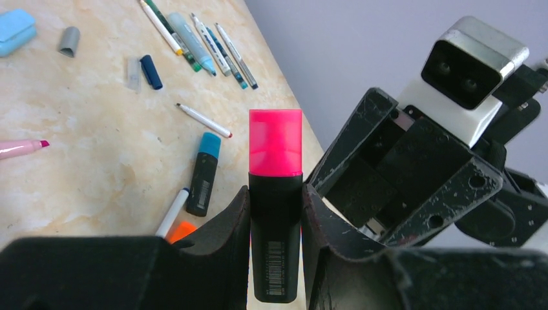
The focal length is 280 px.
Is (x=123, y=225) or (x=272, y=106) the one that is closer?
(x=123, y=225)

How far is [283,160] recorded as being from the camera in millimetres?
135

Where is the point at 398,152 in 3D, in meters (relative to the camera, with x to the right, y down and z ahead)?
(0.083, -0.002, 0.192)

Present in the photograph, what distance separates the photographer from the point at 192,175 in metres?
0.326

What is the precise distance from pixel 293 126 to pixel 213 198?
0.752 ft

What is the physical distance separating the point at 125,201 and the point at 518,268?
0.927ft

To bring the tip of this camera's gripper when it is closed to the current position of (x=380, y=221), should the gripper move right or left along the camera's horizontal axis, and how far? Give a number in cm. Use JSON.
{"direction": "right", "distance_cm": 7.8}

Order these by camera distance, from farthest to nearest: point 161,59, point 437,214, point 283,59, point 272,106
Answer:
point 283,59
point 272,106
point 161,59
point 437,214

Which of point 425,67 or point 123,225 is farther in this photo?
point 123,225

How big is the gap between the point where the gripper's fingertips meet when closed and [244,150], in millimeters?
275

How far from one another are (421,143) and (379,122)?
0.031 metres

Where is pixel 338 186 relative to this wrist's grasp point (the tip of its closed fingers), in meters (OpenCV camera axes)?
(0.048, 0.006, 0.072)

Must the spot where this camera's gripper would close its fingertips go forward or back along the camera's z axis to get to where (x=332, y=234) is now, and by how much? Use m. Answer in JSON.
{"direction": "back", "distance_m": 0.067}

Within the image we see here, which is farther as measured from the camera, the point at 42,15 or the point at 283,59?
the point at 283,59

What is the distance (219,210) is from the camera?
1.110 feet

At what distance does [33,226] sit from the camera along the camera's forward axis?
0.656ft

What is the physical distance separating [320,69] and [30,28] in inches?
20.52

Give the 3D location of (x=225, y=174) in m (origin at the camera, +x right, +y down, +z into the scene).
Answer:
(-0.069, 0.026, 0.368)

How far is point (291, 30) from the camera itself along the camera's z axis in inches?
25.73

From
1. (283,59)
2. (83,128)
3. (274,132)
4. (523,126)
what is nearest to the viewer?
(274,132)

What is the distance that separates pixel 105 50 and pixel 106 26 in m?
0.037

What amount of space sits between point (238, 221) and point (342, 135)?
0.120 m

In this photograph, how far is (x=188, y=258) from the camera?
43 mm

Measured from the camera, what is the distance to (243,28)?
571mm

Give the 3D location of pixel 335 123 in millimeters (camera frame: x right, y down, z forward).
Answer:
(134, -74, 664)

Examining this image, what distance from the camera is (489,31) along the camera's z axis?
0.154m

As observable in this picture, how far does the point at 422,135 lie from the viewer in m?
0.183
